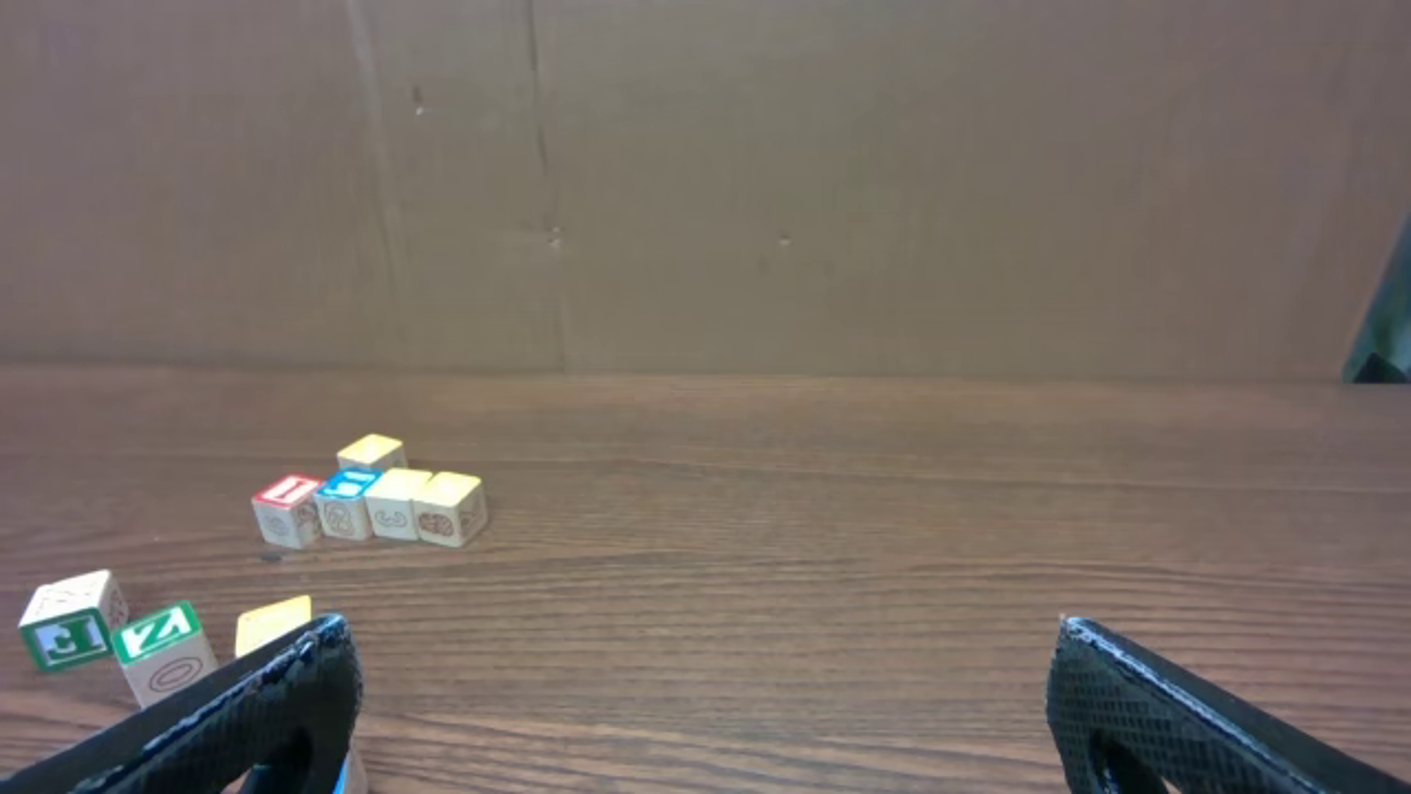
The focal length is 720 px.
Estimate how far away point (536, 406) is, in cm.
58.6
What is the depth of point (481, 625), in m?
0.362
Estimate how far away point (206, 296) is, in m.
0.656
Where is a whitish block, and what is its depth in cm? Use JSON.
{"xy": [164, 647], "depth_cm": 31.1}
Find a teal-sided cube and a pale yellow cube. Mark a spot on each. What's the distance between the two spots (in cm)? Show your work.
Teal-sided cube: pixel (76, 614), depth ≈ 33.4 cm
Pale yellow cube: pixel (375, 453), depth ≈ 45.9 cm
Offset across the image ≈ 10.8 cm
Depth offset = 45.9 - 33.4 = 12.5 cm
Straight-line distance = √(offset across the image² + depth offset²) = √(10.8² + 12.5²) = 16.5 cm
